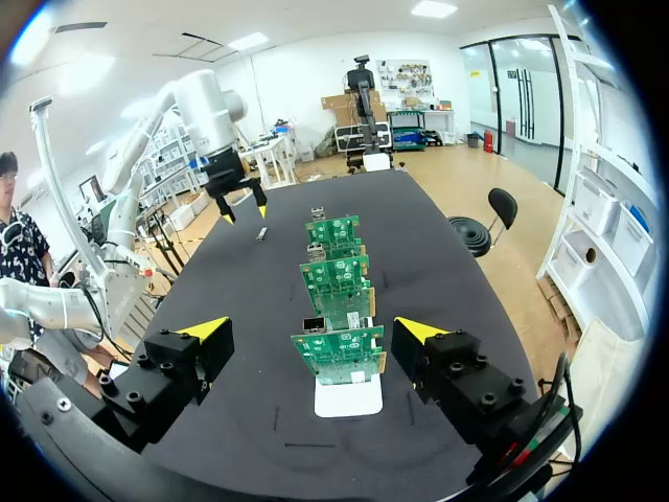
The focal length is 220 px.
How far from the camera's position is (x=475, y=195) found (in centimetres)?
194.3

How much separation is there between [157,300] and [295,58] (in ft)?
13.239

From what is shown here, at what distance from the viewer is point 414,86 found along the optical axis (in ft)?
10.369

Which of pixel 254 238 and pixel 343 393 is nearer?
pixel 343 393

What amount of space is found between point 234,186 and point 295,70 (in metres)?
3.865

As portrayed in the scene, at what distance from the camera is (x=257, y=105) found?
10.946 ft

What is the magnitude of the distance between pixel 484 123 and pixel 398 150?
2124 millimetres

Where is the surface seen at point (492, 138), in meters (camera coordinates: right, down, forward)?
(3.246, -2.021, 2.895)

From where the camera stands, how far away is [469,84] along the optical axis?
9.341 ft

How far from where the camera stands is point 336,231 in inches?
10.47

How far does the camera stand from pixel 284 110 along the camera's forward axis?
340.9 centimetres

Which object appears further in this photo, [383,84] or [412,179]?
[383,84]

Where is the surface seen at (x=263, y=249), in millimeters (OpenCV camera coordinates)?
(-137, 11, 511)

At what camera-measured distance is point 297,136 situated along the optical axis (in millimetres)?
3686

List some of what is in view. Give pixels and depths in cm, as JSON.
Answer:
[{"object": "white holder", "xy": [347, 397], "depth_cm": 20.9}]

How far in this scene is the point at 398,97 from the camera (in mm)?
3347

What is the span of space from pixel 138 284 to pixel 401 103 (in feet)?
15.006

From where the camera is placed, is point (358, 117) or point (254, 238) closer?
point (254, 238)
